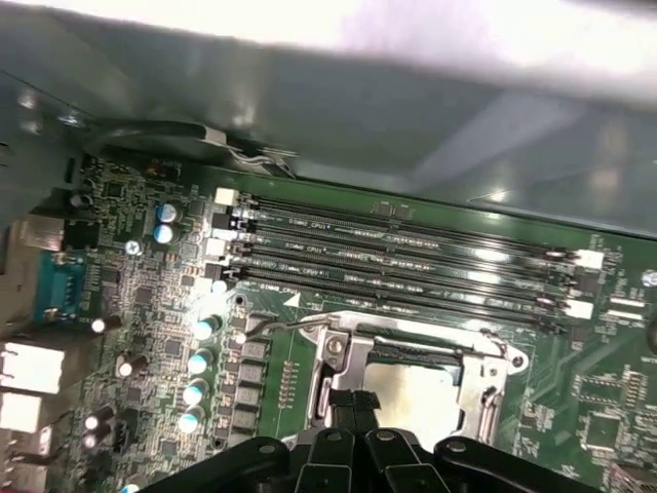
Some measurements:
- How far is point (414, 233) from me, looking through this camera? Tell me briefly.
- That's 17.9 centimetres.
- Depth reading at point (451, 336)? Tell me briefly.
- I'd estimate 18.0 centimetres.
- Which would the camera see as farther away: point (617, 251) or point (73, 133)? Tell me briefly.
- That would be point (617, 251).
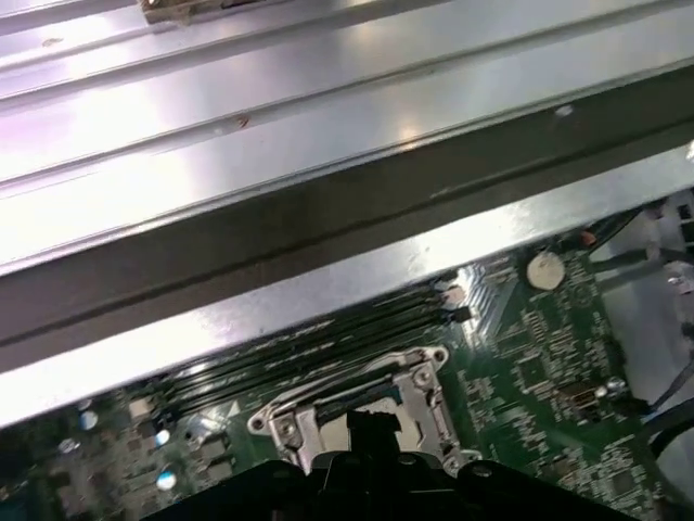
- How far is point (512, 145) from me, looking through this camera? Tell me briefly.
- That's 6.5 centimetres.
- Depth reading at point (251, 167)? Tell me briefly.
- I'd estimate 23.6 centimetres.
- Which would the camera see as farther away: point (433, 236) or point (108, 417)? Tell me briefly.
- That would be point (108, 417).
